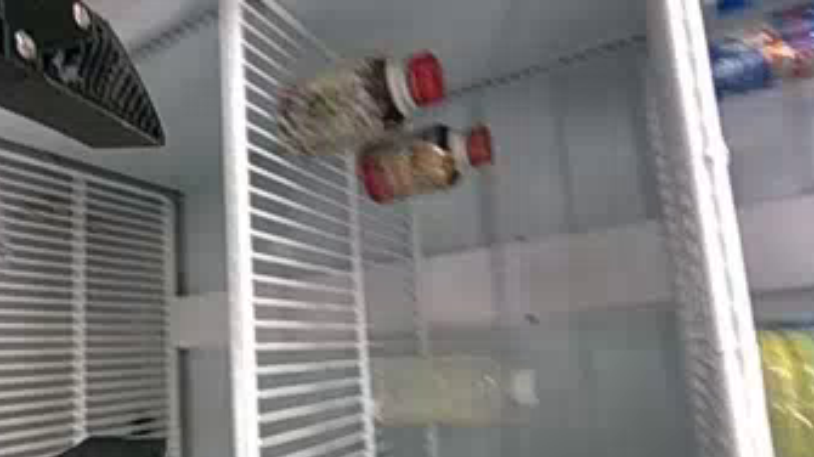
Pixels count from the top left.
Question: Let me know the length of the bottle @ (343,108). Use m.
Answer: 0.132 meters

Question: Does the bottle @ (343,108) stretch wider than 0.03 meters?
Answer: Yes

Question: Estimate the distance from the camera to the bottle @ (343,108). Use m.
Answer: 0.397 meters

